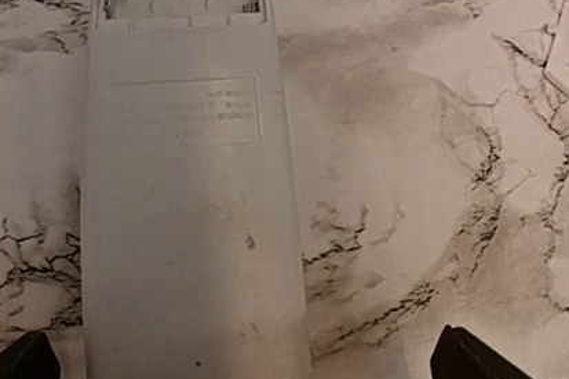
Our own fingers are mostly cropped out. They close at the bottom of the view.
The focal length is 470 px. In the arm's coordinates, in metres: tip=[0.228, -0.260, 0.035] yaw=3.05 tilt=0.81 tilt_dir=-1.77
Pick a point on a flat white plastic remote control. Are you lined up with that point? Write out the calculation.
Flat white plastic remote control: pixel (190, 223)
Spot straight below the gripper: (243, 363)
Gap right in the image ~ -0.012 m
Gap up in the image ~ 0.032 m
Image right, in the arm's axes = (cos(yaw), sin(yaw)) = (cos(3.05), sin(3.05)) = (-0.996, 0.091)
Image up, in the arm's axes = (-sin(yaw), cos(yaw)) = (-0.091, -0.996)
Move = gap right * image right + gap up * image up = -0.012 * (-0.996, 0.091) + 0.032 * (-0.091, -0.996) = (0.009, -0.033) m
Goal = tip + move = (0.228, -0.260) + (0.009, -0.033) = (0.237, -0.293) m
Distance to move = sqrt(0.009**2 + (-0.033)**2) = 0.034 m
Lined up (within 0.02 m)? 0.034 >= 0.02, so no
